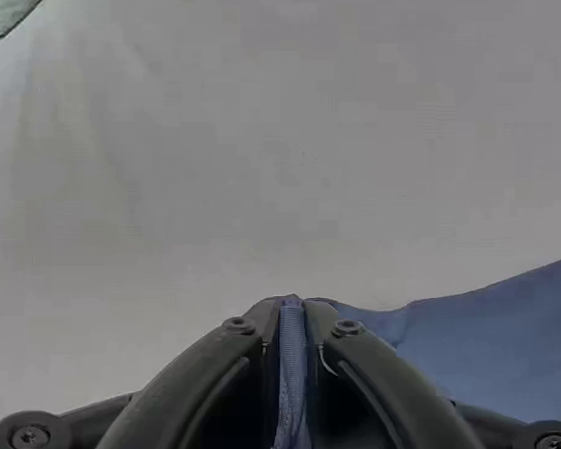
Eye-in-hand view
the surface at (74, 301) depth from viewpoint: 0.174 meters
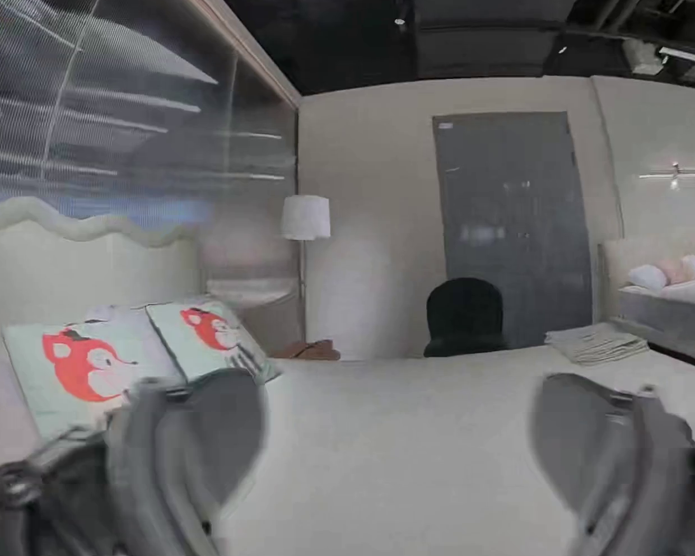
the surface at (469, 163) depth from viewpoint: 2.633 meters
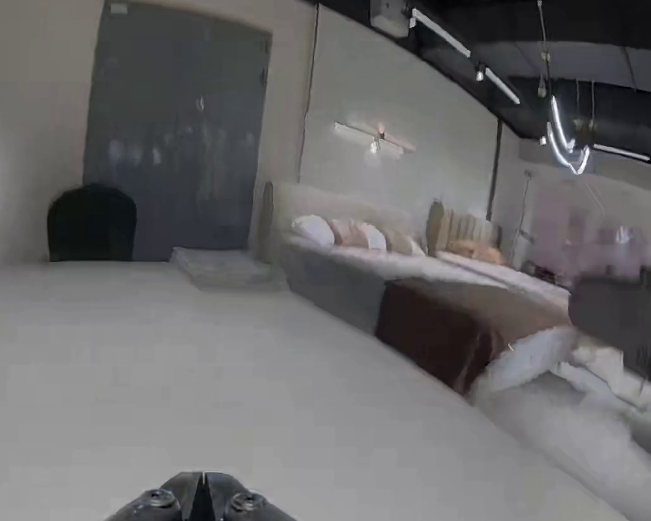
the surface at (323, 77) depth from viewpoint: 3.244 meters
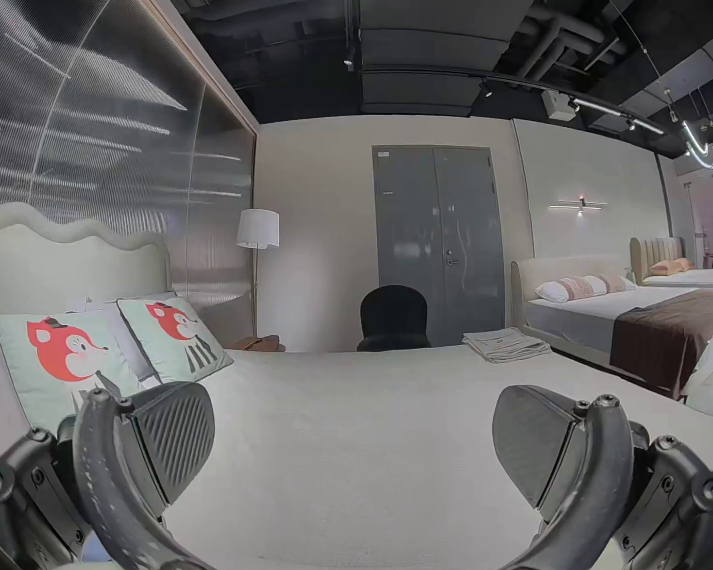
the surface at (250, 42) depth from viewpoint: 2.248 meters
